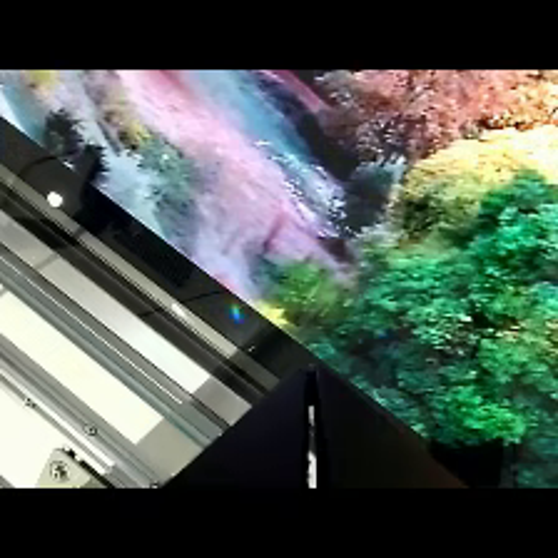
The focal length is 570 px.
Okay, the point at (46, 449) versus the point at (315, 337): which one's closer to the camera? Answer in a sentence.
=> Of the point at (46, 449) and the point at (315, 337), the one in front from the camera's view is the point at (315, 337).
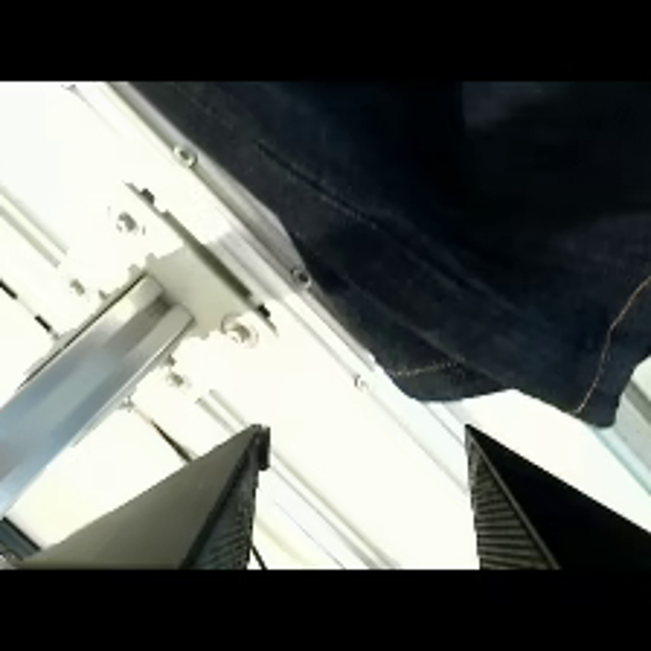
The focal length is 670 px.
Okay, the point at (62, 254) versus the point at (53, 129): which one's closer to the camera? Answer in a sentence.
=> Of the point at (62, 254) and the point at (53, 129), the one in front from the camera's view is the point at (53, 129).
